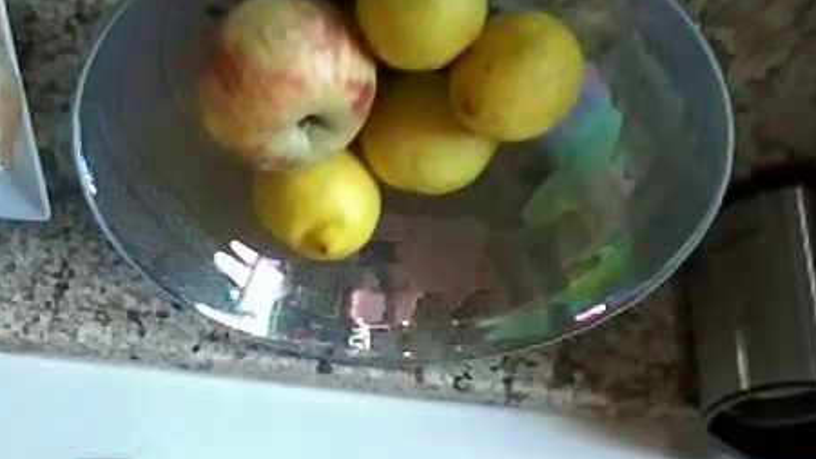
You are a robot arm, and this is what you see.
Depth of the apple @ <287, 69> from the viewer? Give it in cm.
60.8 cm

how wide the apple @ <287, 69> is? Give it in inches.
3.2 in

